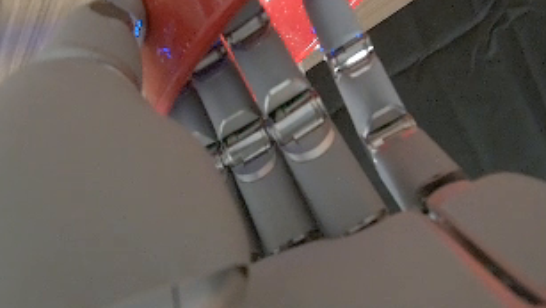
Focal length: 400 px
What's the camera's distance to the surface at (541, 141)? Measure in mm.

504 mm.

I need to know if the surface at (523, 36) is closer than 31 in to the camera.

Yes.

